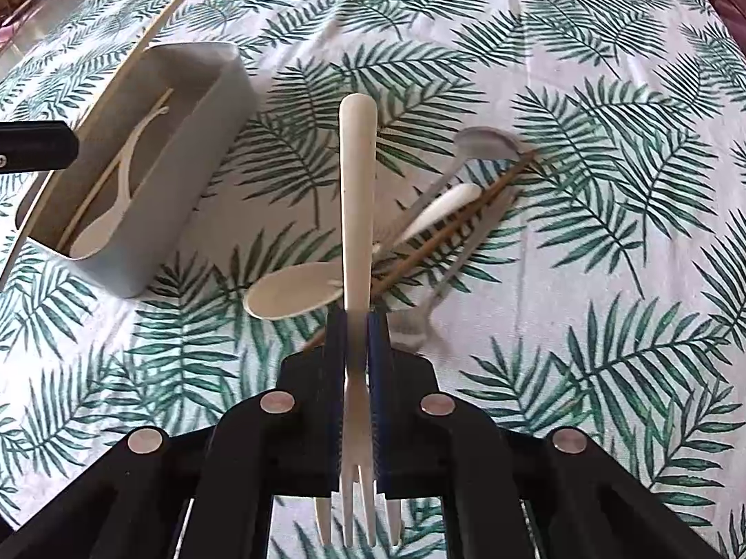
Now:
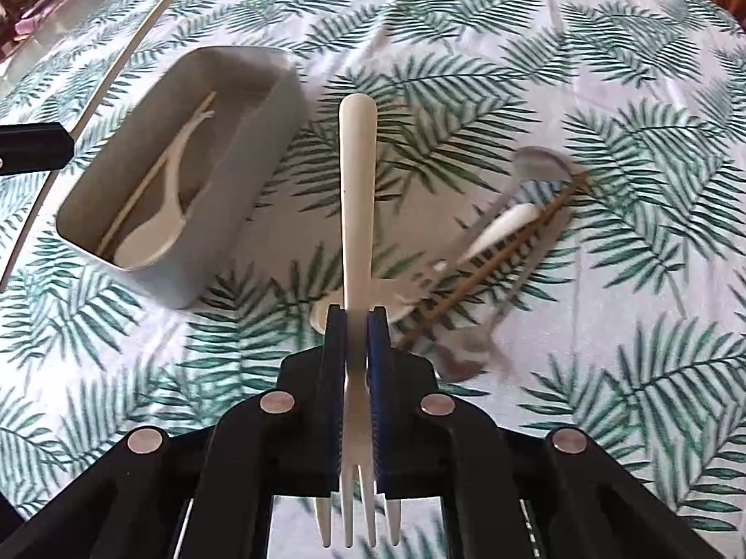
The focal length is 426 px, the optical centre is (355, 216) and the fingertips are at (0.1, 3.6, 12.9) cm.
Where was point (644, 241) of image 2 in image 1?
[598, 219]
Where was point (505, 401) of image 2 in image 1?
[444, 385]
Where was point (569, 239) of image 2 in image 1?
[514, 218]
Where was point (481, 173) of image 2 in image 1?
[423, 155]
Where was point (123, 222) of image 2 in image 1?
[81, 217]
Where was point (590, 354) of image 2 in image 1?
[537, 336]
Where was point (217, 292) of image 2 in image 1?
[163, 281]
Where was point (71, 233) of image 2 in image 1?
[35, 231]
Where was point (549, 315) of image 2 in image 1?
[491, 296]
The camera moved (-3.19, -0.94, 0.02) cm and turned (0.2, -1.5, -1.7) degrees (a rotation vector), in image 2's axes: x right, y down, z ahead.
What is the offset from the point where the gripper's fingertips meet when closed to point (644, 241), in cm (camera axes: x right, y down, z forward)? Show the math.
Same point in image 1: (598, 219)
Lens distortion: too large to triangulate
Estimated depth: about 23.6 cm
Right of the camera: about 19.3 cm
Down from the camera: about 1.7 cm
Offset = (right, down, depth) - fingertips = (19.3, 1.7, 23.6) - (0.1, 3.6, 12.9) = (19.2, -1.9, 10.7) cm
Would the fingertips close on that exact spot? no
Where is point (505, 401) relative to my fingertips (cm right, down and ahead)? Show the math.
Same point in image 1: (444, 385)
Lens distortion: too large to triangulate
Estimated depth: about 19.9 cm
Right of the camera: about 7.9 cm
Down from the camera: about 9.7 cm
Offset = (right, down, depth) - fingertips = (7.9, 9.7, 19.9) - (0.1, 3.6, 12.9) = (7.8, 6.1, 7.0) cm
Would the fingertips close on that exact spot? no
